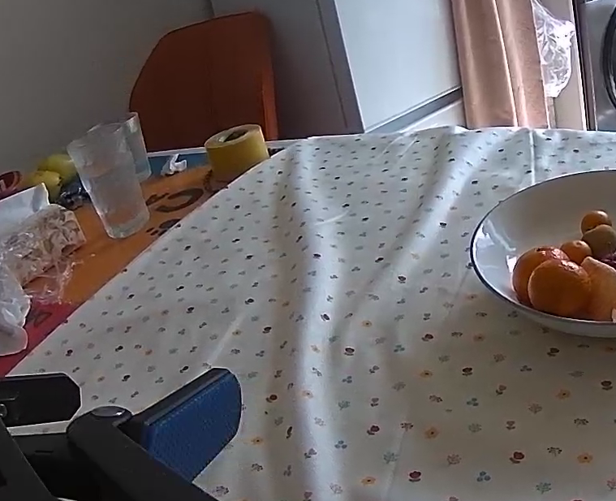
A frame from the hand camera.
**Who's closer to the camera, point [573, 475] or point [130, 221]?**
point [573, 475]

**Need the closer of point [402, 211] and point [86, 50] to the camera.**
point [402, 211]

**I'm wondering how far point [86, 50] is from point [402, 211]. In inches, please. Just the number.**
46.3

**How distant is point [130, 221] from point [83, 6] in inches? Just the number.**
37.0

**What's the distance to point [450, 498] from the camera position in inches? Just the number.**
11.4

